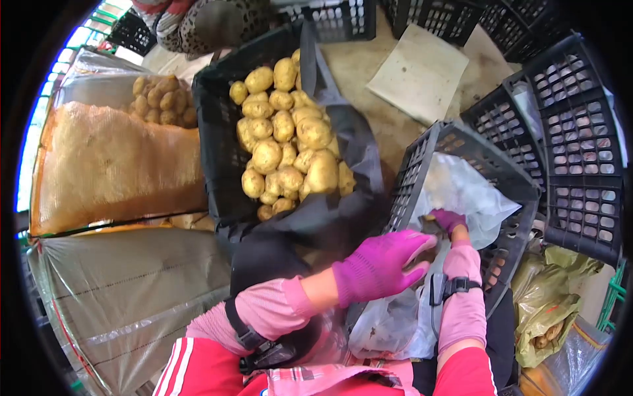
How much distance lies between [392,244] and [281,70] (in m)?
0.518

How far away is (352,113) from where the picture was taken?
33.7 cm

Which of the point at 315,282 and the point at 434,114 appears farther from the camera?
the point at 434,114

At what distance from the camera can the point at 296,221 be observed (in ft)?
1.210

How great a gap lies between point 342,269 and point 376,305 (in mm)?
193

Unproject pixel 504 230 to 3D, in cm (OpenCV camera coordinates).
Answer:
(47.3, 4.5, 37.7)

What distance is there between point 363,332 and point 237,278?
27.0 centimetres

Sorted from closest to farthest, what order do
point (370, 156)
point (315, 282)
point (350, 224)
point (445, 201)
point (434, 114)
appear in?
point (315, 282) → point (370, 156) → point (350, 224) → point (445, 201) → point (434, 114)

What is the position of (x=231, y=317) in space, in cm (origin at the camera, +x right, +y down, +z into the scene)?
(-13.5, 14.9, 24.2)

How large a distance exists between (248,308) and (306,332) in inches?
14.40

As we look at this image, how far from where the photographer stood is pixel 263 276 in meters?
0.286

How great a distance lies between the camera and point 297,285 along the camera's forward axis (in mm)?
254

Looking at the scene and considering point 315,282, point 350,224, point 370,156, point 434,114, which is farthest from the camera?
point 434,114

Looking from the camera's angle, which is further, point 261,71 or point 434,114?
point 434,114

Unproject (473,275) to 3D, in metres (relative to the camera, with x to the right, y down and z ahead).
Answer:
(0.296, 0.123, 0.312)

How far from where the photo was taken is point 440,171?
1.427 feet

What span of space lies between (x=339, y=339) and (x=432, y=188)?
0.437 meters

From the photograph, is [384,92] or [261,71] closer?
[261,71]

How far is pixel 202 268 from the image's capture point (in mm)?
379

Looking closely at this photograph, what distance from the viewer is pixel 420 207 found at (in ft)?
1.514

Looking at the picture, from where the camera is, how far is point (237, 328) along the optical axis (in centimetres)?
23.3

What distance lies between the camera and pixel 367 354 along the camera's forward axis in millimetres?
375

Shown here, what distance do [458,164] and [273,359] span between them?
560mm
